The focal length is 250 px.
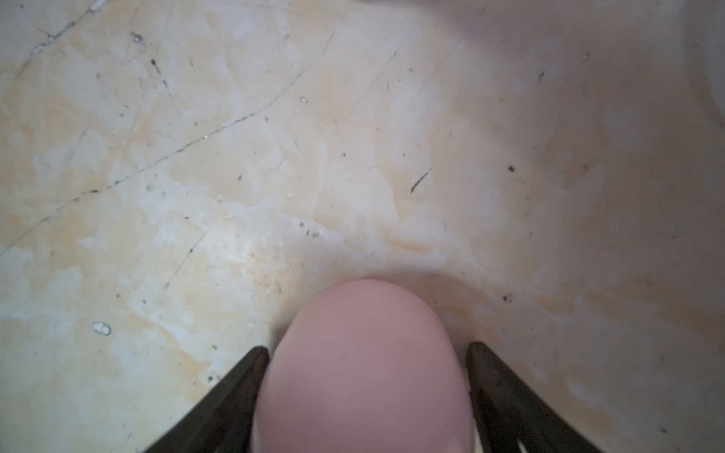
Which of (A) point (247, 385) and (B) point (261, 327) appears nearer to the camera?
(A) point (247, 385)

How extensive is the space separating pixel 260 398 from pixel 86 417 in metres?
0.100

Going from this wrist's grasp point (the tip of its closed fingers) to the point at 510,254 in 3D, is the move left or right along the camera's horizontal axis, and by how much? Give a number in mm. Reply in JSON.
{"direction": "right", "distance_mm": 53}

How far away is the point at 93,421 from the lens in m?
0.110

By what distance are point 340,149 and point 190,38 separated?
0.065m

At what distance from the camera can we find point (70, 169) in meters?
0.098

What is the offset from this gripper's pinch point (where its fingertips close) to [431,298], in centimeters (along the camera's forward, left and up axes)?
(0.0, -2.4, 2.4)

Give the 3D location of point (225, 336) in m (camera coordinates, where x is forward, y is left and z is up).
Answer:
(0.102, 0.056, -0.042)

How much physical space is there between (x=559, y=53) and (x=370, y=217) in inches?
3.23

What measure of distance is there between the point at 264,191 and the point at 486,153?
81 mm

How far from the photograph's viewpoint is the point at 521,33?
0.280 ft

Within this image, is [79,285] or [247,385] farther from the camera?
[79,285]

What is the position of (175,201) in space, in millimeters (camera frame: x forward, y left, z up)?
(97, 73, 8)

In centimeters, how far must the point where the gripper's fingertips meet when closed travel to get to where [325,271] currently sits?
3.7

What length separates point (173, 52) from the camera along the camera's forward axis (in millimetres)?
92

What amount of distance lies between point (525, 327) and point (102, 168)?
0.171 m

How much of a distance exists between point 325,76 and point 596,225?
0.108 m

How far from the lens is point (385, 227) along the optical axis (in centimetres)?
9.4

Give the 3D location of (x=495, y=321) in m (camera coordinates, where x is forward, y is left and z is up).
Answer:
(0.096, -0.049, -0.035)

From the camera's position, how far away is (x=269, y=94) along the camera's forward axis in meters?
0.091

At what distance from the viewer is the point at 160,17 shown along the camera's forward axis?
91 millimetres

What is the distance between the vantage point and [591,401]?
9.7 centimetres

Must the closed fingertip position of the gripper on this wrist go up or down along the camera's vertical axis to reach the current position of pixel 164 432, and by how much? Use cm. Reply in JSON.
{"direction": "down", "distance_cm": 3.3}

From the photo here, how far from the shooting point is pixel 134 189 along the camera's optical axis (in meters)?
0.098
